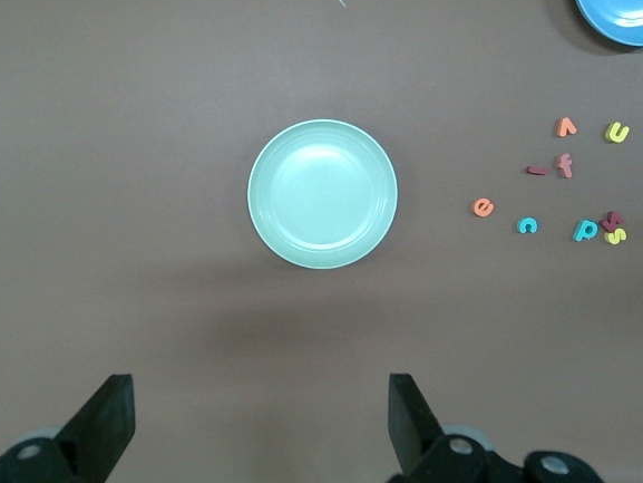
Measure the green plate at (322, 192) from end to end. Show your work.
Physical size ≈ 19.6 cm
Edges: (270, 247), (375, 142)
Apparent size = sqrt((375 - 270)^2 + (247 - 142)^2) = 148 px
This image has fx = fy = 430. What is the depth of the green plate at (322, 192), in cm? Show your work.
Depth = focal length * physical size / apparent size = 430 * 19.6 / 148 = 56.9 cm
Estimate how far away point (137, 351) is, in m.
0.620
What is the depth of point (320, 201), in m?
0.592
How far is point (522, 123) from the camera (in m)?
0.586
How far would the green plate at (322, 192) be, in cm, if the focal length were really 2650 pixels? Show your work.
Depth = focal length * physical size / apparent size = 2650 * 19.6 / 148 = 350.9 cm
